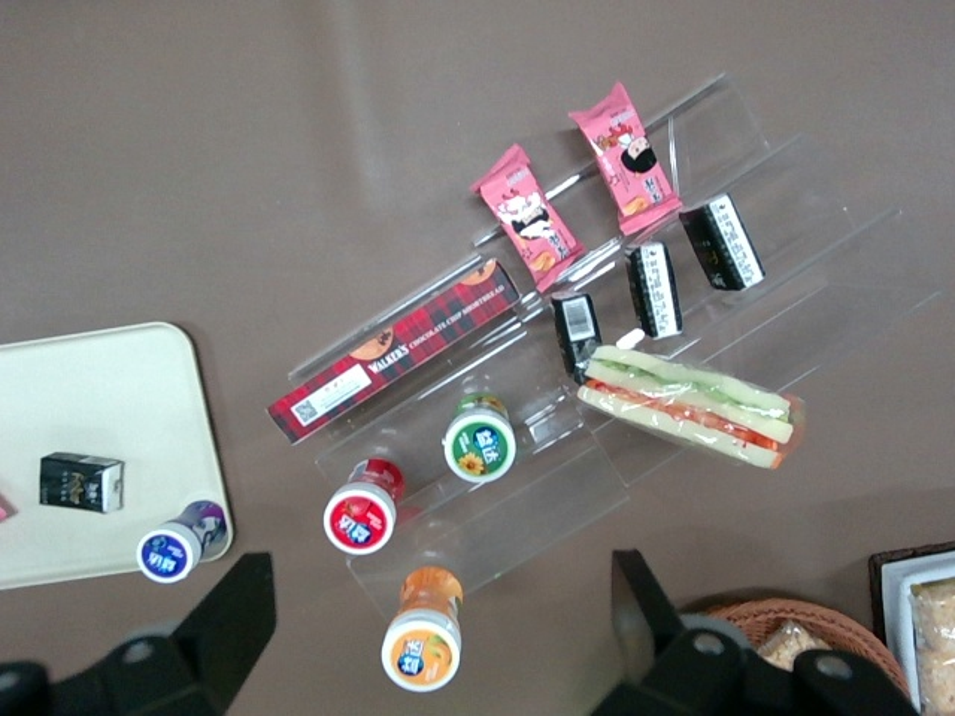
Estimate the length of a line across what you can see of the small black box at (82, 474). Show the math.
Physical size: about 5.5 cm
Opposite edges: (78, 507), (85, 456)
Apparent size = sqrt((85 - 78)^2 + (507 - 456)^2) = 51 px
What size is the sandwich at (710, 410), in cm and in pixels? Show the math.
Physical size: about 15.0 cm
Opposite edges: (585, 370), (796, 438)
Apparent size = sqrt((796 - 585)^2 + (438 - 370)^2) = 222 px
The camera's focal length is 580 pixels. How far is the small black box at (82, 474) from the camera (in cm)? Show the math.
Depth = focal length * physical size / apparent size = 580 * 5.5 / 51 = 62.5 cm
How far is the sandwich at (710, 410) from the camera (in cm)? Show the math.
Depth = focal length * physical size / apparent size = 580 * 15.0 / 222 = 39.2 cm
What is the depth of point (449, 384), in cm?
58.6
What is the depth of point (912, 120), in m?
0.56
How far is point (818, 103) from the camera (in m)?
0.56
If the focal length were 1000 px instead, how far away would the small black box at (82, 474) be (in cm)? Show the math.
Depth = focal length * physical size / apparent size = 1000 * 5.5 / 51 = 107.8 cm
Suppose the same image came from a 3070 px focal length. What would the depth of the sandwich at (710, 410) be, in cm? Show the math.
Depth = focal length * physical size / apparent size = 3070 * 15.0 / 222 = 207.4 cm
